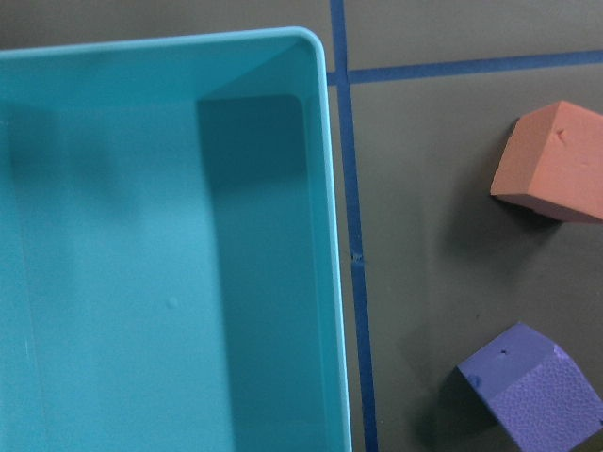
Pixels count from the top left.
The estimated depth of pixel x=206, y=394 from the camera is 0.34 m.
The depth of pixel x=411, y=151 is 0.33 m.
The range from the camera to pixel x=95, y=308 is 0.34 m.
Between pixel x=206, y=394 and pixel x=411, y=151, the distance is 0.24 m.
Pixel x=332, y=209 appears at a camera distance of 0.23 m.
